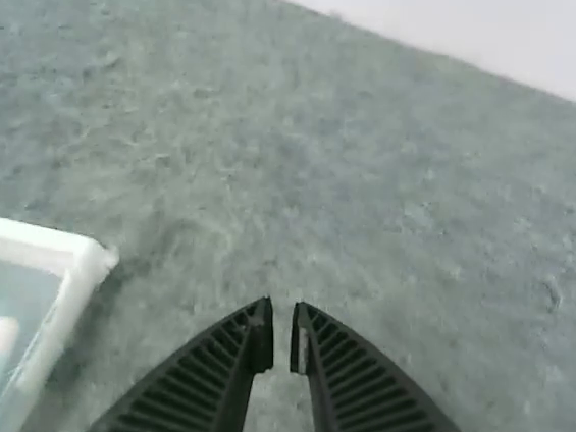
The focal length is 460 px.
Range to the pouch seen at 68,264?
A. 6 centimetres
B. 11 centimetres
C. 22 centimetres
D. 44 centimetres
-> C.
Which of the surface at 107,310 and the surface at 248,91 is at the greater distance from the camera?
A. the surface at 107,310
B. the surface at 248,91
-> B.
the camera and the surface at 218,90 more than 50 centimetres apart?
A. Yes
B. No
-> B.
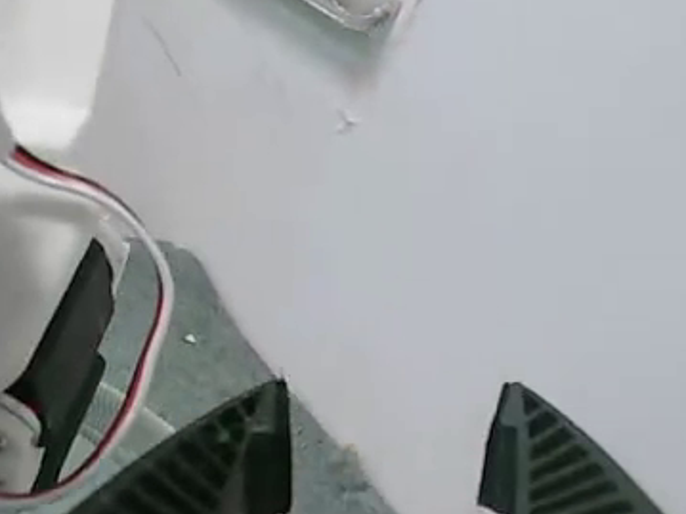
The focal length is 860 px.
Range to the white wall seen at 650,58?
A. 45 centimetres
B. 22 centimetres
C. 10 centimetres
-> A.
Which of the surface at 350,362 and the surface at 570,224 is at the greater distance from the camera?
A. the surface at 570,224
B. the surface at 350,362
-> B.
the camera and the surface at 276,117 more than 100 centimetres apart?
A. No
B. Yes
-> A.
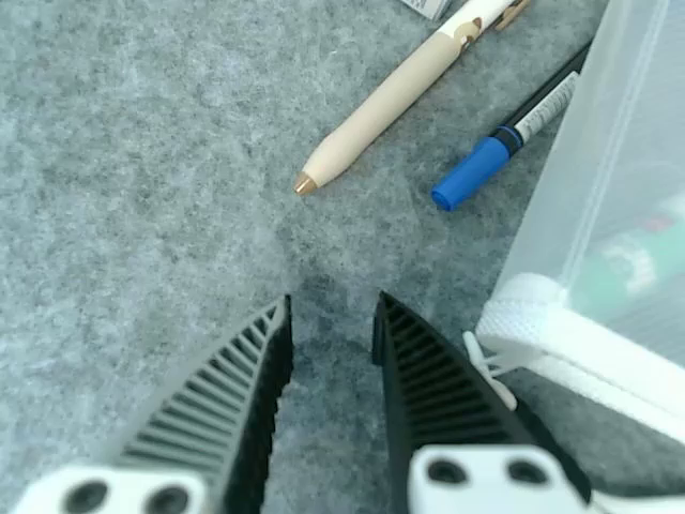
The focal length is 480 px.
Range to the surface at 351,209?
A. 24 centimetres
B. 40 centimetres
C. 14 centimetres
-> C.
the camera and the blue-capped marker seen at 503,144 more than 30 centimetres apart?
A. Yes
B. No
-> B.
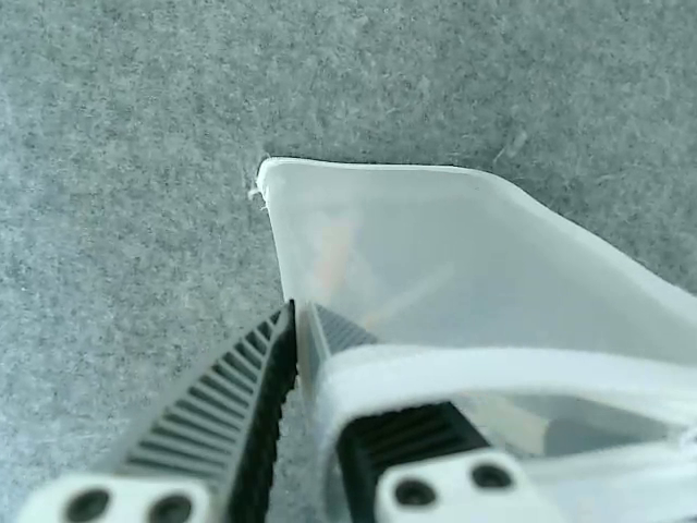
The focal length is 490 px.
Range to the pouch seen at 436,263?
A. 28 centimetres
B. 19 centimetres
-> A.
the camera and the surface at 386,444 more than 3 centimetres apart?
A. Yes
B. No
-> A.
